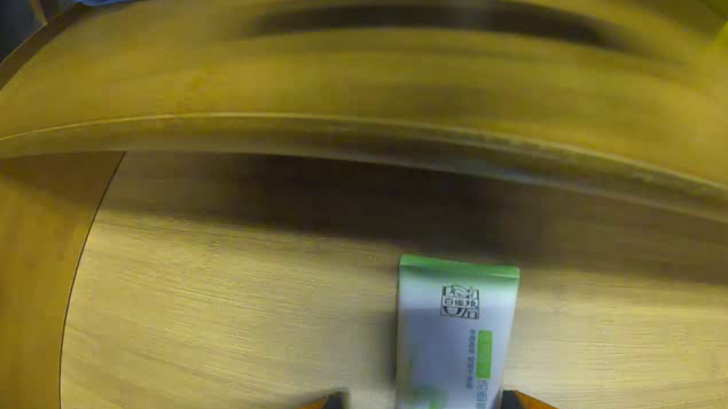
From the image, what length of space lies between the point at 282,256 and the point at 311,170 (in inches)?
1.88

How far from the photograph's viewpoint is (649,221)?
0.488 feet

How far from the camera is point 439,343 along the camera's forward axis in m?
0.12

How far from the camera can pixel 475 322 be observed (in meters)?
0.12

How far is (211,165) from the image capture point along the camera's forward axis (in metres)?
0.19

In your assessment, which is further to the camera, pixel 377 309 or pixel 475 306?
pixel 377 309

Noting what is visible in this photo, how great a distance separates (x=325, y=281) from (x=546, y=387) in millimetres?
114

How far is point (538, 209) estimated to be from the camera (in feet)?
0.52

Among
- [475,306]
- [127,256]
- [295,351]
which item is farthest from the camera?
[127,256]

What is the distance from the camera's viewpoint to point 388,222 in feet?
0.54

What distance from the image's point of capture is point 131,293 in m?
0.17

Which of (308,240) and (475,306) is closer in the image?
(475,306)

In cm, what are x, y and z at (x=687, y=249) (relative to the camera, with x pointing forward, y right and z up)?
(14.1, 16.7, -2.0)

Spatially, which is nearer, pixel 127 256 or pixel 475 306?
pixel 475 306

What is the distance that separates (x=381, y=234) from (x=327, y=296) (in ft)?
0.13

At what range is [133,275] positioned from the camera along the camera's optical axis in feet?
0.57

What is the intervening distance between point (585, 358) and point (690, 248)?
0.09 m

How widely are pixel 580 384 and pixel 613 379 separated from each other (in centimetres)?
1.9

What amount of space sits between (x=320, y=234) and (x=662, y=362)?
18.4cm

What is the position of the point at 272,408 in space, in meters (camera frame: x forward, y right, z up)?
(0.144, -0.046, -0.103)

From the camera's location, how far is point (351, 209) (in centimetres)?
16.9

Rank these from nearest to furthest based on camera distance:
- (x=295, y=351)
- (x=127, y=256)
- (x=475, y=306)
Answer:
(x=475, y=306) < (x=295, y=351) < (x=127, y=256)

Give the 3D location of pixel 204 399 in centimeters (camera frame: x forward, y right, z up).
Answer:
(14.8, -8.3, -10.3)
